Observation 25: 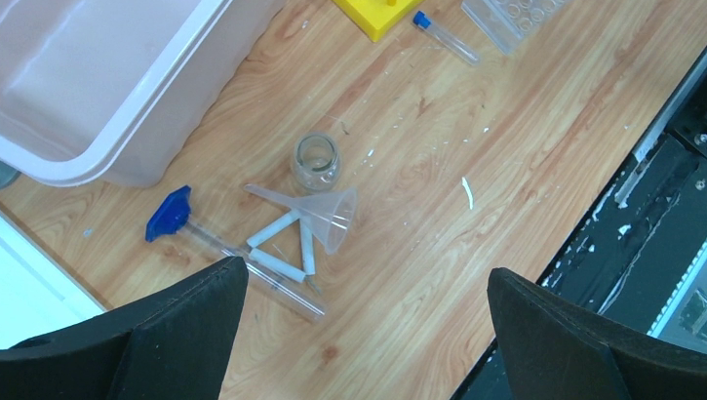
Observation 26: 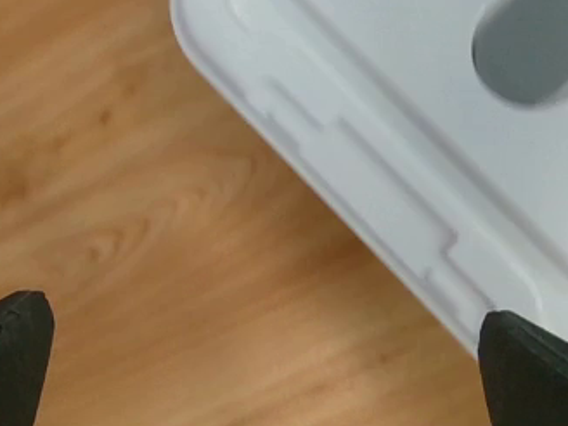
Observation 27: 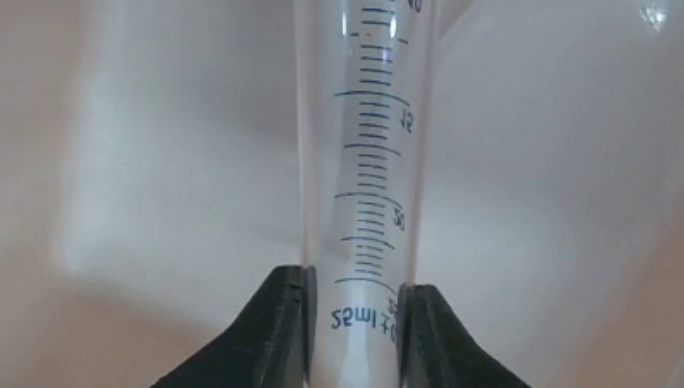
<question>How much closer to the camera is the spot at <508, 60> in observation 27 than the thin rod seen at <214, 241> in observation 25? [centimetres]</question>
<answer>20.6</answer>
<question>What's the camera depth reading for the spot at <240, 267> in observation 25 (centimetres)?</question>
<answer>14.7</answer>
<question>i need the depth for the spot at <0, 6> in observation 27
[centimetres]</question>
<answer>20.5</answer>
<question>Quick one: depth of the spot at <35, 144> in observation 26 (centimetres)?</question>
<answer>42.9</answer>
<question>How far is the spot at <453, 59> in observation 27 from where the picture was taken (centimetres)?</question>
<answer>18.9</answer>
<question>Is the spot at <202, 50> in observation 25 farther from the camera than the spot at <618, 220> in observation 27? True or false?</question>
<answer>True</answer>
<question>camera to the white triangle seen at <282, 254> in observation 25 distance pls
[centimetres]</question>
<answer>39.8</answer>
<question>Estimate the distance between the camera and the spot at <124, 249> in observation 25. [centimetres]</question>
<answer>38.7</answer>
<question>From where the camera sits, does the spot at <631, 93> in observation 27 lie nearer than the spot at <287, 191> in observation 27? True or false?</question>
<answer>True</answer>
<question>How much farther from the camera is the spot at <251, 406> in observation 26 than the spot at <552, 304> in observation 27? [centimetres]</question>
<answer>18.4</answer>
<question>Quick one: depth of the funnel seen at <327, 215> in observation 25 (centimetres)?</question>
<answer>38.9</answer>
